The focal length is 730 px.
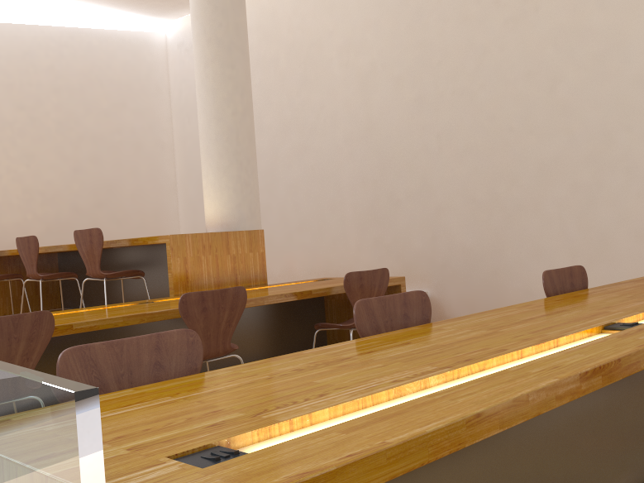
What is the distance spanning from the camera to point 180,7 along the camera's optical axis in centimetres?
823

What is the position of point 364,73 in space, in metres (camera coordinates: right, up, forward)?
(0.39, 1.52, 6.64)

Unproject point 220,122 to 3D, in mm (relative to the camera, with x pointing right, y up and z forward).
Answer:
(-755, 880, 5429)

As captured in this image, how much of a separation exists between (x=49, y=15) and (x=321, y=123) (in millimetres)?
3365

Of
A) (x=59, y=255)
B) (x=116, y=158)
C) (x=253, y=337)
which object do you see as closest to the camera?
(x=253, y=337)

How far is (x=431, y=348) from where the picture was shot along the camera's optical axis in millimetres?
1846

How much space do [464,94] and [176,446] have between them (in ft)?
17.1

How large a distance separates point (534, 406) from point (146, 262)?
509cm

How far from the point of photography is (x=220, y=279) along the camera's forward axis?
4.75 m

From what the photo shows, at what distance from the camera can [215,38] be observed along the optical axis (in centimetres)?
543

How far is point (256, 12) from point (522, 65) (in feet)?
10.6

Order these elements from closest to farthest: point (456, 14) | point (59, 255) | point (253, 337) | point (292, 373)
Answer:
point (292, 373) → point (253, 337) → point (456, 14) → point (59, 255)

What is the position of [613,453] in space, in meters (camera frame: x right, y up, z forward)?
(0.62, -0.45, 1.55)

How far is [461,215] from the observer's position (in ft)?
19.7

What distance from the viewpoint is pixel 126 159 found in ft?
27.6

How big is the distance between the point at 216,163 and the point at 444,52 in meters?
2.11

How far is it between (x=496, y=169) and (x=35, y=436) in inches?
207

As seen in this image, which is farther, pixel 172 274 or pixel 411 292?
pixel 172 274

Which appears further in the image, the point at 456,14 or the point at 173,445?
the point at 456,14

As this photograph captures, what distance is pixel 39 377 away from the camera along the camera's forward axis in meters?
0.81

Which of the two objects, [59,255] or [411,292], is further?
[59,255]

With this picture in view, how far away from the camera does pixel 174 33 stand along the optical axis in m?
8.72

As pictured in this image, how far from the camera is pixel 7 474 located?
892mm
